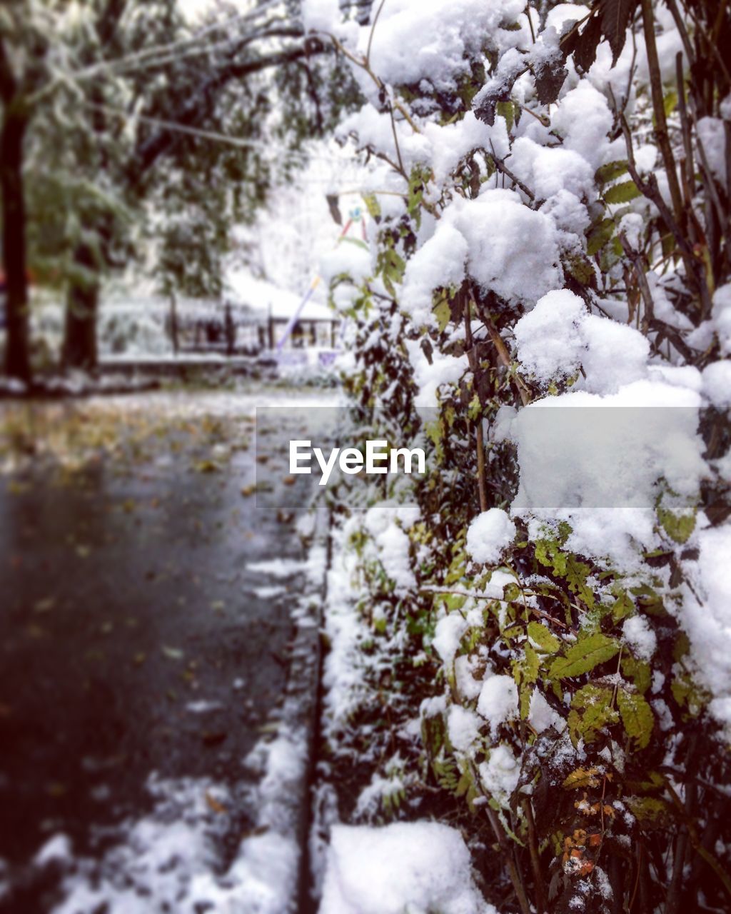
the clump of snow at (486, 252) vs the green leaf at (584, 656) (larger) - The clump of snow
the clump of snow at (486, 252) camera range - 70 centimetres
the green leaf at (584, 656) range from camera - 63 centimetres
